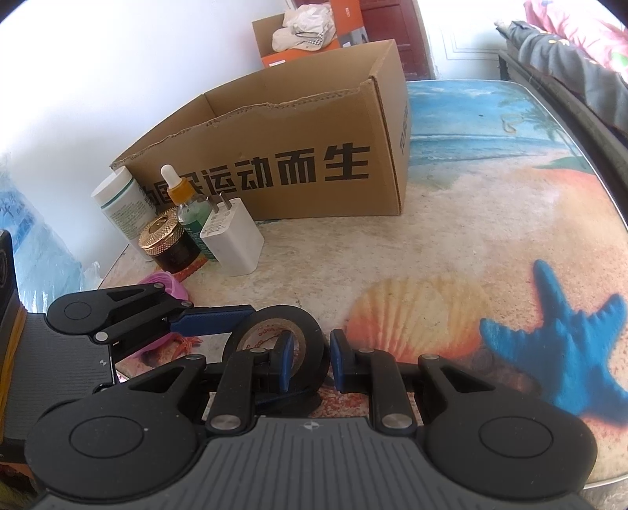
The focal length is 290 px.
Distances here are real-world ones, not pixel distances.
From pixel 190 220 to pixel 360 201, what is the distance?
0.13 metres

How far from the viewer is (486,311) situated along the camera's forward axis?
0.475 feet

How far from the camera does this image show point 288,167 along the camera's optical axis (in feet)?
0.68

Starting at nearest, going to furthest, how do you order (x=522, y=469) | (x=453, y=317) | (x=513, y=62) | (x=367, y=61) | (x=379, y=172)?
(x=522, y=469) < (x=453, y=317) < (x=379, y=172) < (x=367, y=61) < (x=513, y=62)

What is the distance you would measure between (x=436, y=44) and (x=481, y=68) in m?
0.33

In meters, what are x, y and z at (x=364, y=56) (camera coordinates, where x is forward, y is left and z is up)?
(0.282, -0.063, 0.253)

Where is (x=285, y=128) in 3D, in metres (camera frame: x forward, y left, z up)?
(0.179, 0.017, 0.092)

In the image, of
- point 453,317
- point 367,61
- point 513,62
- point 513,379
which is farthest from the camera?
point 513,62

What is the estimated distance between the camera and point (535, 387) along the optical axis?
107mm

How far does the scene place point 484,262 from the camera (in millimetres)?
165

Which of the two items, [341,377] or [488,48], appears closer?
[341,377]

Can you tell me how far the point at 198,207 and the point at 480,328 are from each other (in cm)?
21.6

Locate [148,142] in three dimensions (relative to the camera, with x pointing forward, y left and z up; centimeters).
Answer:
(30.6, 20.7, 15.8)

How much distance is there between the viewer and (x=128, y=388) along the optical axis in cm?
6.0

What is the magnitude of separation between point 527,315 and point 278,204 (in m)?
0.20

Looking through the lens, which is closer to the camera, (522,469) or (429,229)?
(522,469)

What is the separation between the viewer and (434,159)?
254mm

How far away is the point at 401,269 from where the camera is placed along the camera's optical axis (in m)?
0.18

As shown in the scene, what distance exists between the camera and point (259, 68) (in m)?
1.24

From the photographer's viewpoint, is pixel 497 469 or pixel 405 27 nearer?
pixel 497 469

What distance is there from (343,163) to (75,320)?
7.56 inches

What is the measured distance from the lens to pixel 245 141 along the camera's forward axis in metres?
0.20

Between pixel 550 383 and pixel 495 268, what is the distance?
82 millimetres
